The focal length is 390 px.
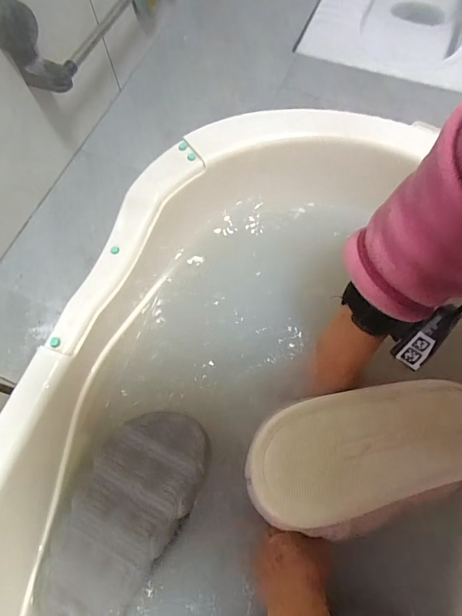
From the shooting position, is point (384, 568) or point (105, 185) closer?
point (384, 568)

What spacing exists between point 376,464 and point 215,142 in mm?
399

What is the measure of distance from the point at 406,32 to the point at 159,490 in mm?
1167

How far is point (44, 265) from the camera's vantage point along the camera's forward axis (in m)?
0.65

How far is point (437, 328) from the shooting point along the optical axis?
378 mm

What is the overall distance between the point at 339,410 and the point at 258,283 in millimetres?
184

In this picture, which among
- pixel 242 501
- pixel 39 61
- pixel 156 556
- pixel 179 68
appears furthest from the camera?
pixel 179 68

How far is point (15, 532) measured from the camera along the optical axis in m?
0.36

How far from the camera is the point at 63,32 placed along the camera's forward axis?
1.919 feet

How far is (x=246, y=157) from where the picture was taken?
482 mm

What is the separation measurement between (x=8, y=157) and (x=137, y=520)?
0.55m

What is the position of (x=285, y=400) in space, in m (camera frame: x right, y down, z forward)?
(0.064, 0.110, 0.474)

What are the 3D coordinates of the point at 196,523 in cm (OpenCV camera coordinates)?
(-3.7, 23.3, 42.8)

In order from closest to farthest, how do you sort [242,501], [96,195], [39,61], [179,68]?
[242,501]
[39,61]
[96,195]
[179,68]

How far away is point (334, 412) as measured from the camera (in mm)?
423

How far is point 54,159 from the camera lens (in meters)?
0.69

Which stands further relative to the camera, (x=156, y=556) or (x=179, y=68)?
(x=179, y=68)

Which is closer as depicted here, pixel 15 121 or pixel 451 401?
pixel 451 401

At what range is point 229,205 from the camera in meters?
0.54

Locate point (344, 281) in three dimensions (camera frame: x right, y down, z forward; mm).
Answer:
(143, -34, 501)

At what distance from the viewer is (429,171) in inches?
11.68

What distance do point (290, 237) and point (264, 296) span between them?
88mm

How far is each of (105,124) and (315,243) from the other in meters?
0.49
